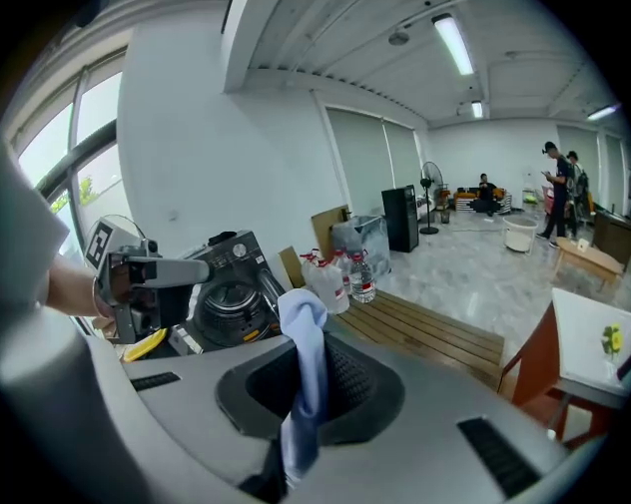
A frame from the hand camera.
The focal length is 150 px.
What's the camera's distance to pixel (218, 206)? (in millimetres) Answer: It's 1264 mm away.
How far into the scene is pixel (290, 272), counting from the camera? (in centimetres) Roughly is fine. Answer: Estimated at 173 cm.
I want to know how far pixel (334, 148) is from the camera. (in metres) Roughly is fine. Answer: Approximately 1.81 m.
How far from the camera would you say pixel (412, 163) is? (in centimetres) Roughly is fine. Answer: The camera is 335 cm from pixel (412, 163).
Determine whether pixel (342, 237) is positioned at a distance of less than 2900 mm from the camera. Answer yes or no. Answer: yes
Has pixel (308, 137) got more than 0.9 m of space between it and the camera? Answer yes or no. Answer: yes
